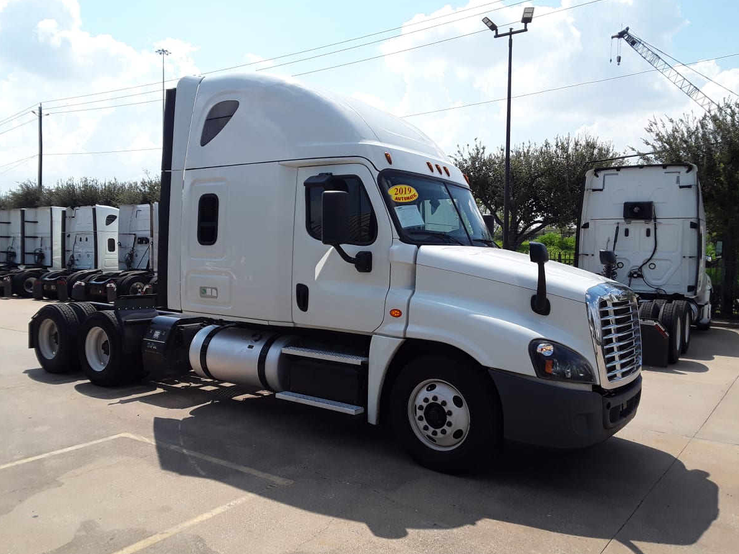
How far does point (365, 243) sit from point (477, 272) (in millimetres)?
1058

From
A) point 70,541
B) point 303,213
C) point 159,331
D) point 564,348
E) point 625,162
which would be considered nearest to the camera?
point 70,541

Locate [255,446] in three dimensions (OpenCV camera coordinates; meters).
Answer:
(-1.07, 1.60, 5.42)

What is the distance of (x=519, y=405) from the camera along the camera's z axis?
4348mm

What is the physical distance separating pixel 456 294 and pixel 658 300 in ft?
25.6

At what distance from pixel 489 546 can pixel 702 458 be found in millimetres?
2917

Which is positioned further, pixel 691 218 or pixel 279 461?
pixel 691 218

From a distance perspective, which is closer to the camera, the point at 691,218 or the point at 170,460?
the point at 170,460

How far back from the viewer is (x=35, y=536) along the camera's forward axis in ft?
12.1

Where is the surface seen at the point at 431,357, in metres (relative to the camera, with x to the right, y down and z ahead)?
(0.52, 0.67, 4.82)

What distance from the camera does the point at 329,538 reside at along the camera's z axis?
12.2 feet

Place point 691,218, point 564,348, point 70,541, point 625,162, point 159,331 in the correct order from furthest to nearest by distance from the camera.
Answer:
point 625,162, point 691,218, point 159,331, point 564,348, point 70,541

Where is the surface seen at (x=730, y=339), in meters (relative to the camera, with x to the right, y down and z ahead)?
(8.28, 1.42, 13.21)

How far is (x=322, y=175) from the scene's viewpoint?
5355 mm

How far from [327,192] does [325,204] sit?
99 millimetres

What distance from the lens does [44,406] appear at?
6679 mm

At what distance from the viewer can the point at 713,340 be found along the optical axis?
12942 millimetres

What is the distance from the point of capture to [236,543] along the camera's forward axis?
363cm

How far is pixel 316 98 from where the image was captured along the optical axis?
564 centimetres

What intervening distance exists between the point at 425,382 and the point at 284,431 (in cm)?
187

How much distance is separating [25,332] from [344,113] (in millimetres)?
10649

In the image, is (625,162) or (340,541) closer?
(340,541)

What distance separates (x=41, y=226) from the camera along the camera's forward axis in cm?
2379
